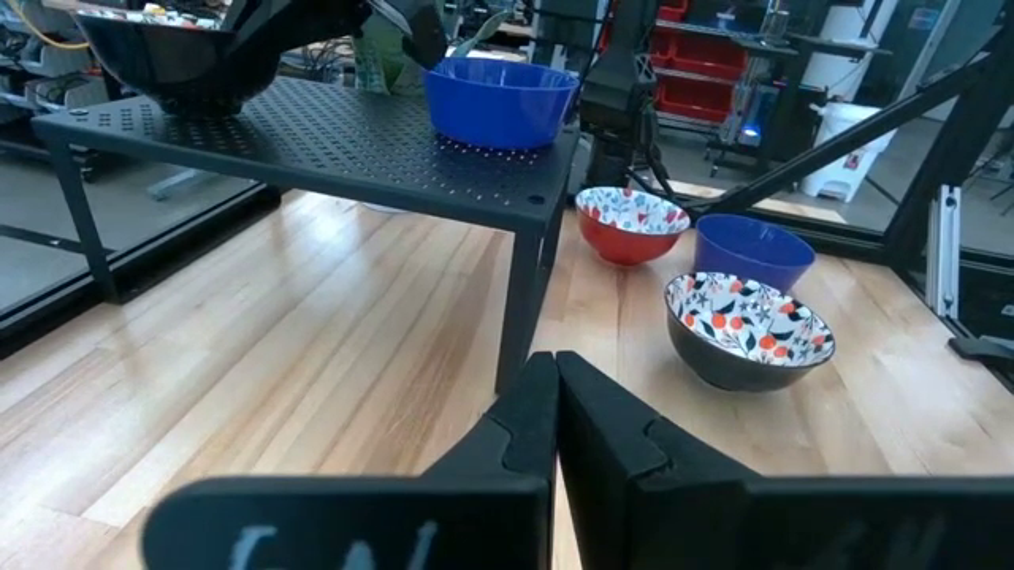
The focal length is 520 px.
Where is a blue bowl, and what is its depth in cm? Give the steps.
Location: (498, 102)
Opposite edges: (426, 96), (564, 112)
Size in pixels = sqrt((564 - 426)^2 + (112 - 96)^2) = 139 px
Actual size: about 10.0 cm
Distance = focal length * actual size / size in pixels = 520 * 10.0 / 139 = 37.4 cm
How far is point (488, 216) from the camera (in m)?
0.281
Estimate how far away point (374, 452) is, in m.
0.297
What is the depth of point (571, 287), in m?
0.488
